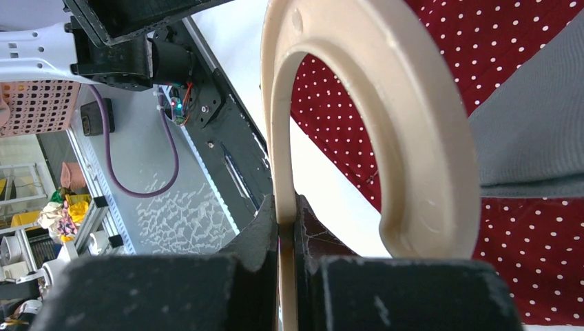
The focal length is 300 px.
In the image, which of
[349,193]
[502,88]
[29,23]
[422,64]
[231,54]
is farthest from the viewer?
[29,23]

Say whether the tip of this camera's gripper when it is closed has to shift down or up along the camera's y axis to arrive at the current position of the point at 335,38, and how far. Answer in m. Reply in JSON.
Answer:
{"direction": "up", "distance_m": 0.051}

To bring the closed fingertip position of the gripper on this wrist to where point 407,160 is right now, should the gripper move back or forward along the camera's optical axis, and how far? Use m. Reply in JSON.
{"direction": "back", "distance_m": 0.074}

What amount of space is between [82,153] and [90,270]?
3.049 feet

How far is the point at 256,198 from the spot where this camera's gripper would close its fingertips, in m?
0.27

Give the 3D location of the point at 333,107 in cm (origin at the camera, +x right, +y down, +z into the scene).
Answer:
(4.4, -6.0, 30.7)

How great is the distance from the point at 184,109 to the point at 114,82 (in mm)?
122

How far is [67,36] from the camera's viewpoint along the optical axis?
1.114ft

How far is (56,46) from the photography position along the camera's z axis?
0.34 meters

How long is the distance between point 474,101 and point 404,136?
0.679 feet

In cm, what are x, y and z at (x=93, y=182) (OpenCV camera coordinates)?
(-51.2, 4.1, 76.8)

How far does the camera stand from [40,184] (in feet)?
13.23

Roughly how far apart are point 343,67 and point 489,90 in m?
0.21

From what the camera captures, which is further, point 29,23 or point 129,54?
point 29,23

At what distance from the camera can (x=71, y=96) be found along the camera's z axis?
29.26 inches

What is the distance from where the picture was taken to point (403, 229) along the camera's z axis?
91 mm

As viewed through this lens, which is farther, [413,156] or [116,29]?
[116,29]

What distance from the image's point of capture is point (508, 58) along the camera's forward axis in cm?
22.1

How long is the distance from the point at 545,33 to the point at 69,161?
3859 mm

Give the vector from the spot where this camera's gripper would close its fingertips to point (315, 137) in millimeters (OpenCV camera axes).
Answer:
(29, -49, 180)

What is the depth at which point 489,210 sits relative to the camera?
0.24m

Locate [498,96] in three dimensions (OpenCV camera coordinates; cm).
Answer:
(15.8, -5.3, 22.5)

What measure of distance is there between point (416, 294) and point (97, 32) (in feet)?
0.62

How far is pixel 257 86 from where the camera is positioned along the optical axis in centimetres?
38.5

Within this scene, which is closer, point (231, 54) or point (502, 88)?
point (502, 88)

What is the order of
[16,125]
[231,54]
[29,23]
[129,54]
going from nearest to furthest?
[129,54]
[231,54]
[29,23]
[16,125]

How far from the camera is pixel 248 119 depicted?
1.332 feet
